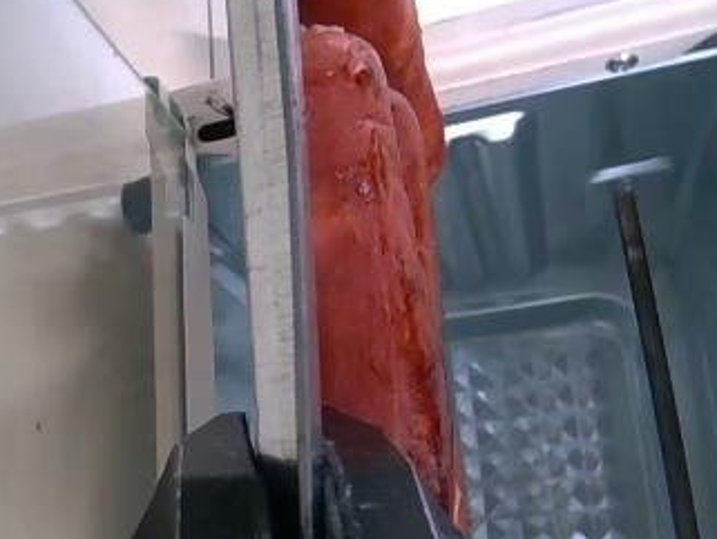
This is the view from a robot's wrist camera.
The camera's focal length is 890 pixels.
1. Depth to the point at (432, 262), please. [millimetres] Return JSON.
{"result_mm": 125}
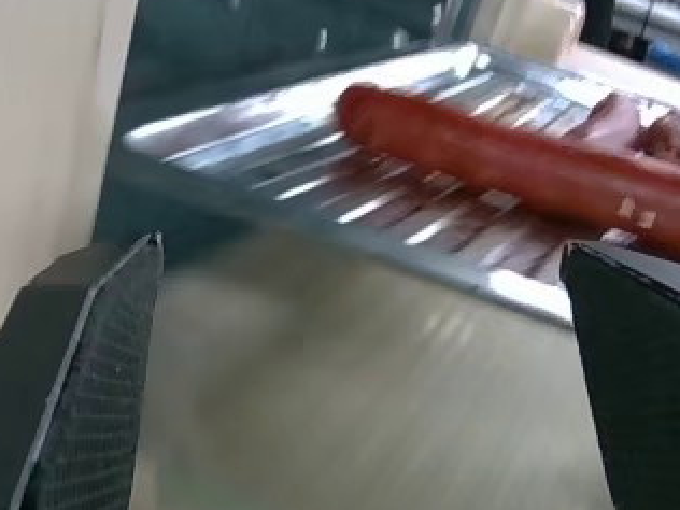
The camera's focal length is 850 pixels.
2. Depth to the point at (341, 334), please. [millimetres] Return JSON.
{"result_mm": 281}
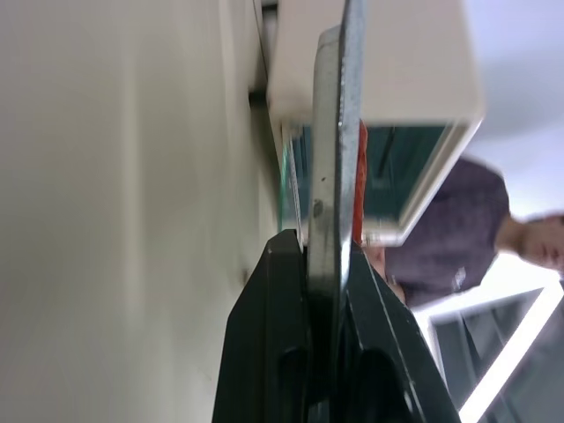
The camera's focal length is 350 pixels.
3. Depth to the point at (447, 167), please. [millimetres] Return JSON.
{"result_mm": 338}
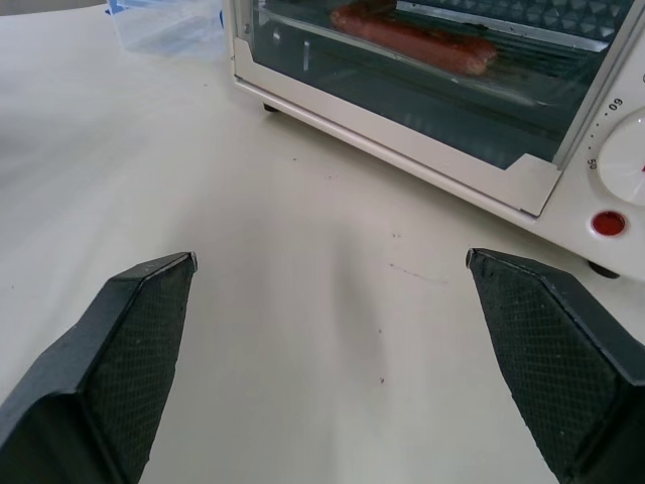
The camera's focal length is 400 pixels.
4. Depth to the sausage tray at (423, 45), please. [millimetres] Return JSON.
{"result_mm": 238}
